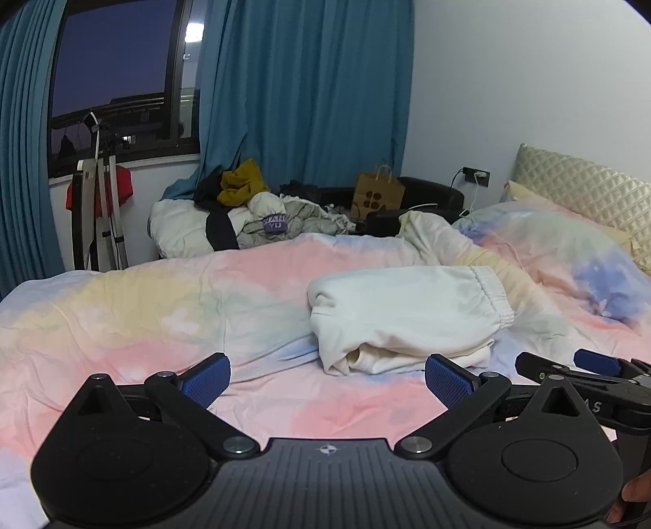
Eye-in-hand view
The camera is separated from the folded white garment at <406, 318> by 0.52 metres.
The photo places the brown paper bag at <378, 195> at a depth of 1.82 metres.
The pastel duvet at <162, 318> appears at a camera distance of 0.55 metres.
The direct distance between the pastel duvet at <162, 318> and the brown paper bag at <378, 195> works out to 1.55 metres.
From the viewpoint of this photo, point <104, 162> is 1.17 metres away.
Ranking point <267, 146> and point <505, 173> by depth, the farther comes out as point <267, 146>.
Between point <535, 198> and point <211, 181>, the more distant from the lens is point <211, 181>.
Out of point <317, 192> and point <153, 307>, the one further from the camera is point <317, 192>.
